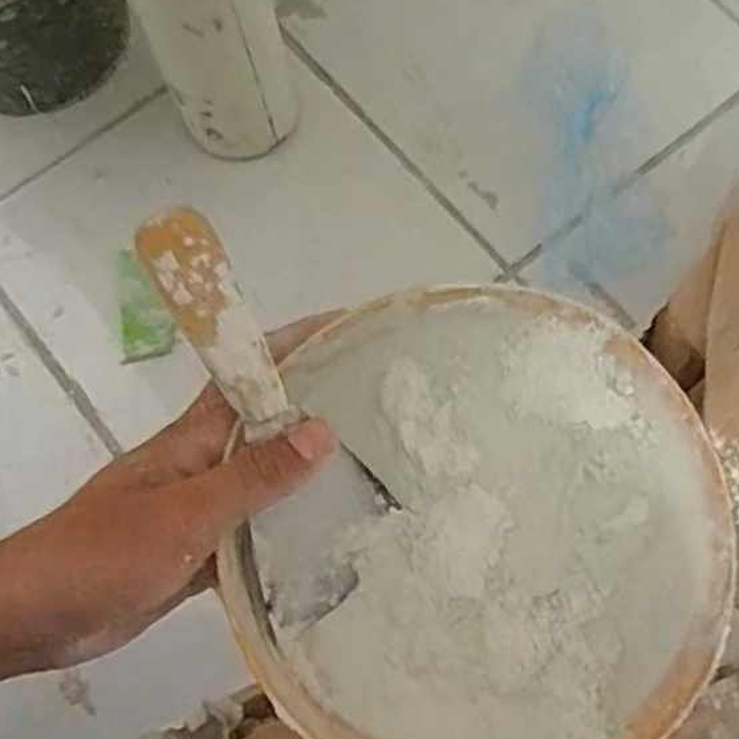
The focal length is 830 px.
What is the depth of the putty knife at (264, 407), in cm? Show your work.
Edge pixels: (187, 206), (335, 610)
Actual size across the view ≈ 15.7 cm
Size in pixels = √((335 − 187)² + (610 − 206)²) = 430 px
Depth = focal length × actual size ÷ size in pixels = 830 × 15.7 ÷ 430 = 30.3 cm
